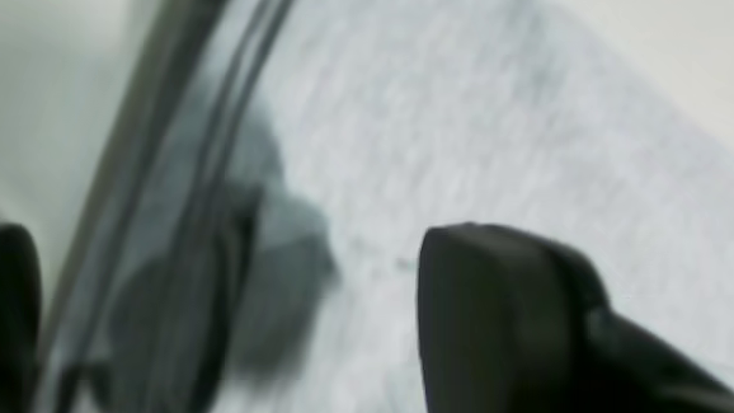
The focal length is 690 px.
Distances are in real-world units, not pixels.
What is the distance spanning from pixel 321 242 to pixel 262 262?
0.014 meters

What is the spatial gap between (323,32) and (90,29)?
0.046 m

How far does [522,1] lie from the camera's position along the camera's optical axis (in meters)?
0.172

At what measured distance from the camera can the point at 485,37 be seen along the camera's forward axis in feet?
0.547

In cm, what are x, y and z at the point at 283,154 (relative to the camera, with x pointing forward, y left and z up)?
(13.8, 1.7, 1.0)

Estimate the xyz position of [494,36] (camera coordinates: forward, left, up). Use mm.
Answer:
(168, -27, 38)

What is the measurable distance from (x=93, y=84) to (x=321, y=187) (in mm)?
50

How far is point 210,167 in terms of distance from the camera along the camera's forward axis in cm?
12.8

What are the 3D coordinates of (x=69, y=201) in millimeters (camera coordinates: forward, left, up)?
(114, 52, 1)

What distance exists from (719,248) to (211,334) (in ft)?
0.536

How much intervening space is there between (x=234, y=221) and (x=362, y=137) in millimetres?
34

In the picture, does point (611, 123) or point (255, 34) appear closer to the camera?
point (255, 34)

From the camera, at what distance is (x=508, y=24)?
0.171 meters

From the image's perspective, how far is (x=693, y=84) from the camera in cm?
21.4

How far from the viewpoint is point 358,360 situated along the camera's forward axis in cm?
15.0

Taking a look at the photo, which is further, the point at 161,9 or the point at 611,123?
the point at 611,123

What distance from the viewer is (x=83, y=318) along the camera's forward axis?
4.54 inches

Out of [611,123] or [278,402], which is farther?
[611,123]

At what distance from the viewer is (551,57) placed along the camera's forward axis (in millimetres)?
179

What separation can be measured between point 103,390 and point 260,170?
5.2 cm

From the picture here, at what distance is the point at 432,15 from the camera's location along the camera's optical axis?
15.8 cm
